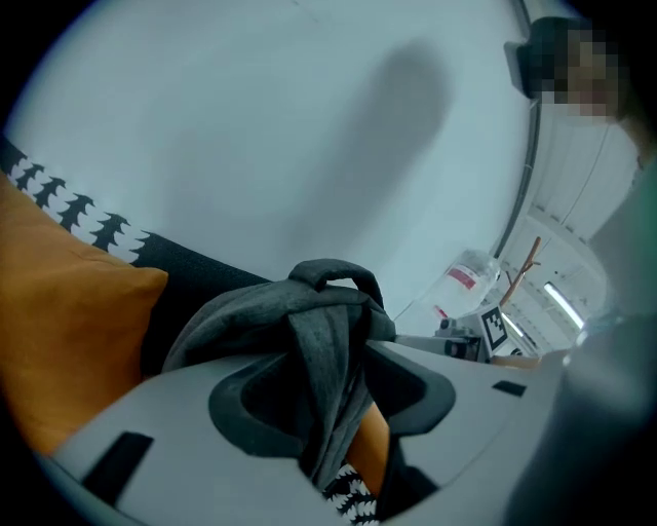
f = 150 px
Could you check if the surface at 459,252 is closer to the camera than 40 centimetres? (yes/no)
No.
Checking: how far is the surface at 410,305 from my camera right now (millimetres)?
Somewhere near 831 millimetres.
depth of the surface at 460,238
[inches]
It's about 27 inches away.
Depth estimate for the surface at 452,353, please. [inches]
About 6 inches from the camera.
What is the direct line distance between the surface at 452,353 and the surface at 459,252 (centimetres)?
Close to 87 centimetres.
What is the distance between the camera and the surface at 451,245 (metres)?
Roughly 0.68 metres.
